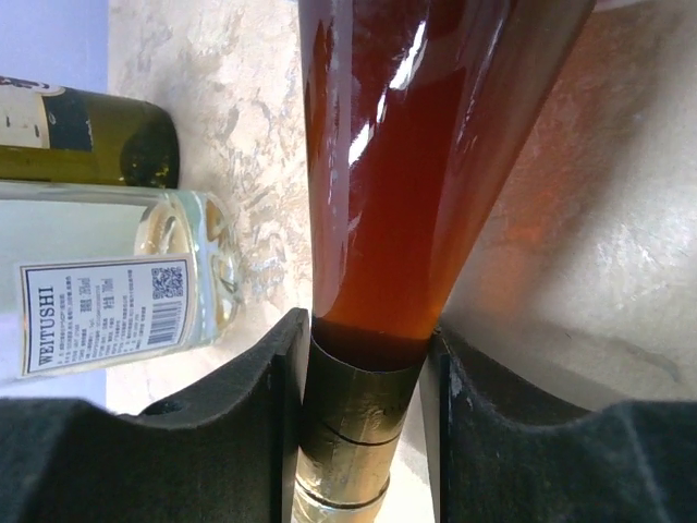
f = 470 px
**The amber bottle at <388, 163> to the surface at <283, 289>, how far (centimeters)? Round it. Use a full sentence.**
The 3D distance between the amber bottle at <388, 163> and the surface at <283, 289> comes to 14 cm.

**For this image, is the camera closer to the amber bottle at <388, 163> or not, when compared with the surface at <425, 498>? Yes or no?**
Yes

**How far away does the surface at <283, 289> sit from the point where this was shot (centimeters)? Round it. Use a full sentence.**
In camera coordinates, the surface at <283, 289> has a depth of 21 cm.

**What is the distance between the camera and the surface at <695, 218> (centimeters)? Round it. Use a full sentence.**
The image puts the surface at <695, 218> at a depth of 10 cm.

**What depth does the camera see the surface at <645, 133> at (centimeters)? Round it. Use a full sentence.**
The image puts the surface at <645, 133> at a depth of 10 cm.

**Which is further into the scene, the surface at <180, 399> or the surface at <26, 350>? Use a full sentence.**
In this photo, of the surface at <180, 399> and the surface at <26, 350>, the more distant one is the surface at <26, 350>.

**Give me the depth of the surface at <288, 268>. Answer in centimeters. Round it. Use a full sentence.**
The camera is separated from the surface at <288, 268> by 21 cm.

